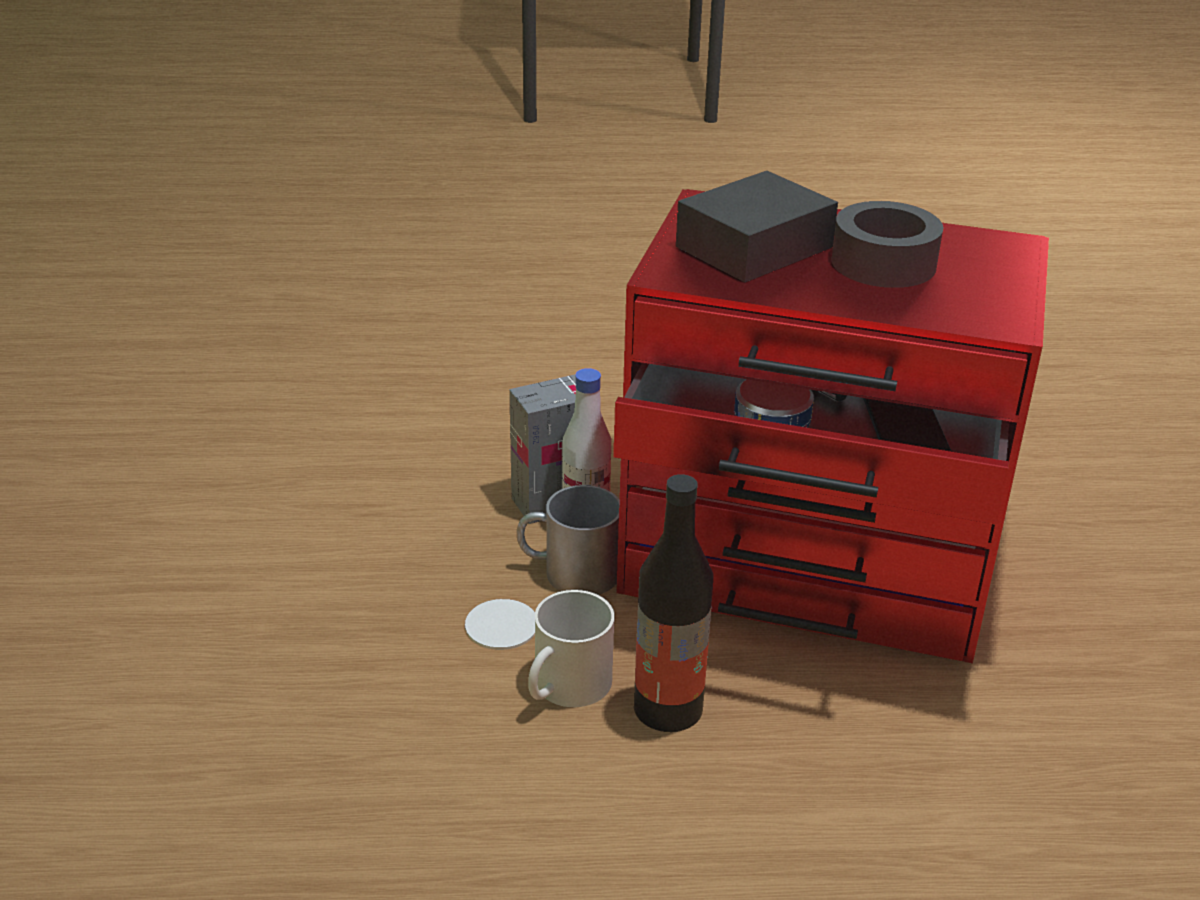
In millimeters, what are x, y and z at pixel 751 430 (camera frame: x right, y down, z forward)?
(153, -20, 1446)

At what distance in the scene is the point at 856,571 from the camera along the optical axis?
1556 mm

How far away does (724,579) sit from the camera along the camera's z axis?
1.651 metres

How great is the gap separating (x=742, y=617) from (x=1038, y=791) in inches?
15.05

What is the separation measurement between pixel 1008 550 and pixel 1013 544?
0.051ft

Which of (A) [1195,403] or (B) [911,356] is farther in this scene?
(A) [1195,403]

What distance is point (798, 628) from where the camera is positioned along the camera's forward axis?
5.445 ft

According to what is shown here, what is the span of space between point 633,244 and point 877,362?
112.7 centimetres

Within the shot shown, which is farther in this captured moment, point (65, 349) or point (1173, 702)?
point (65, 349)

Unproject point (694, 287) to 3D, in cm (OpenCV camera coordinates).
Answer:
(9.9, -16.9, 148.9)

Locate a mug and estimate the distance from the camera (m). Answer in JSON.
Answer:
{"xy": [578, 547], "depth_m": 1.675}

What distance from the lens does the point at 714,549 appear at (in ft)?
5.352

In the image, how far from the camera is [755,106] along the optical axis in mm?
3085

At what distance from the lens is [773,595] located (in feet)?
5.392

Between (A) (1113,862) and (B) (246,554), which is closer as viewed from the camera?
(A) (1113,862)

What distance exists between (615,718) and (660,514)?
23.7cm

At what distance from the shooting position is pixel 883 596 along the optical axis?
1.604m

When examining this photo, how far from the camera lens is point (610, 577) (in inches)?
67.65
